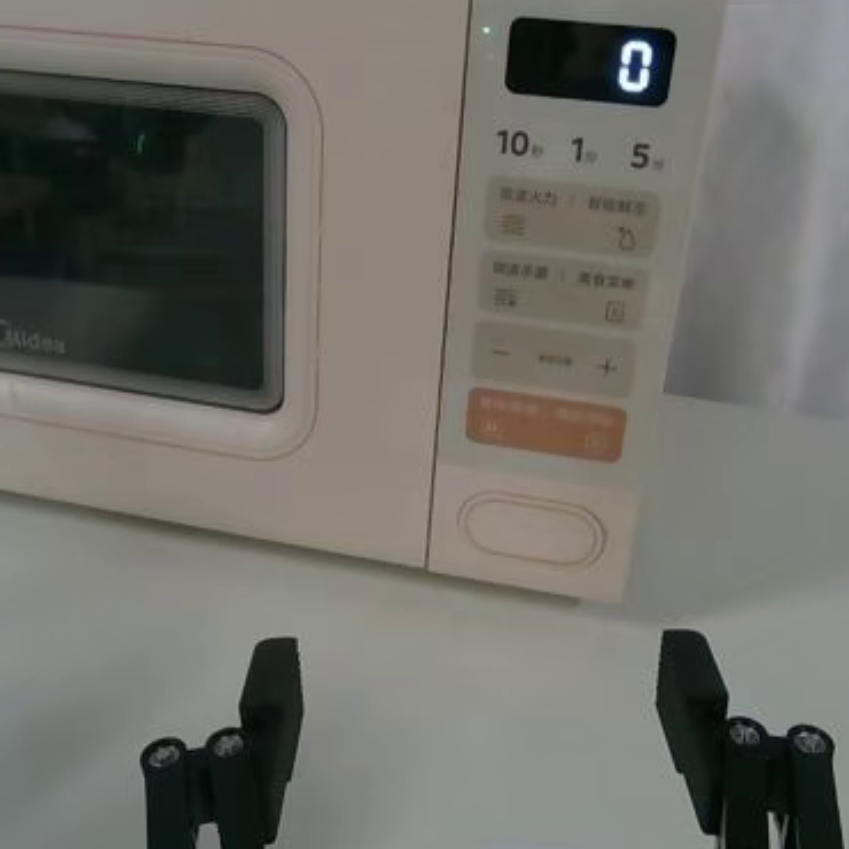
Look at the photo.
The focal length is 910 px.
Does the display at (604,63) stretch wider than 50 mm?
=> no
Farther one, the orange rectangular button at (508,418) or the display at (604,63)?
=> orange rectangular button
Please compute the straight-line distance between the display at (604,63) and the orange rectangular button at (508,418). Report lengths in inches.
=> 5.2
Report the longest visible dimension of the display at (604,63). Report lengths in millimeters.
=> 53
